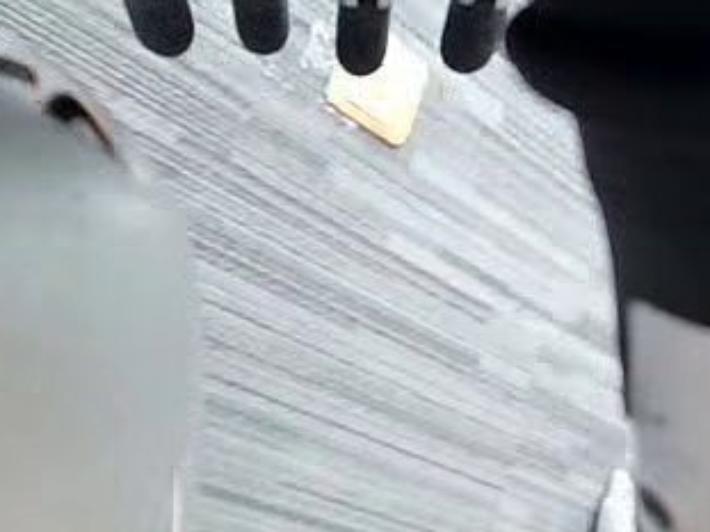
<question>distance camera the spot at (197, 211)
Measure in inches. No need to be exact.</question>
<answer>22 inches</answer>
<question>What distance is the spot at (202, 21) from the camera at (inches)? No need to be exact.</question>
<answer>22 inches</answer>
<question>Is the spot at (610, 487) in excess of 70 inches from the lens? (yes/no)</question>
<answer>No</answer>
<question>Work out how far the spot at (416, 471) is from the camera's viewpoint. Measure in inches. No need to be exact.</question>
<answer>26 inches</answer>
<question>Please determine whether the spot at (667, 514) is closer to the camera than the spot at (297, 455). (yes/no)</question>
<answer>Yes</answer>
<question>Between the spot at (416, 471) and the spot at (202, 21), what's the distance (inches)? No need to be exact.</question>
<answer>18 inches</answer>
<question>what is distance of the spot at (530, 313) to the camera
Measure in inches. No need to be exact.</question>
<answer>30 inches</answer>
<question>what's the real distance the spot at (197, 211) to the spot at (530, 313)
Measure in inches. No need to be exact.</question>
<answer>16 inches</answer>
